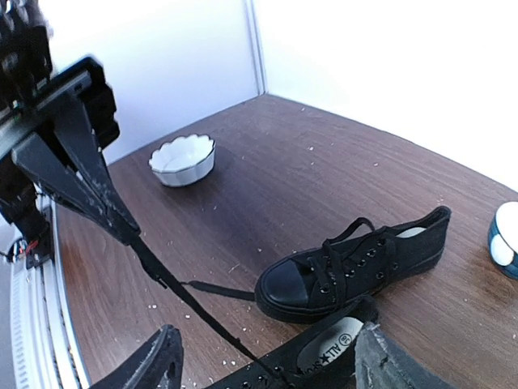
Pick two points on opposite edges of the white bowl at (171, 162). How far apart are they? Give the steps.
Actual span ≈ 13.0 cm
Edge pixels: (156, 174), (215, 145)
Apparent span = √((215 − 156)² + (174 − 145)²) = 66 px
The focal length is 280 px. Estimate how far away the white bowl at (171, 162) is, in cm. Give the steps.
Distance from the camera = focal length × actual span / apparent span = 280 × 13.0 / 66 = 55.2 cm
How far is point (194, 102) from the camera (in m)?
0.79
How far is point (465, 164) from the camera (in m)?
0.47
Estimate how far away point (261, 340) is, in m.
0.27
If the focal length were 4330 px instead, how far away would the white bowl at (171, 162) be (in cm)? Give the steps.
Distance from the camera = focal length × actual span / apparent span = 4330 × 13.0 / 66 = 852.9 cm
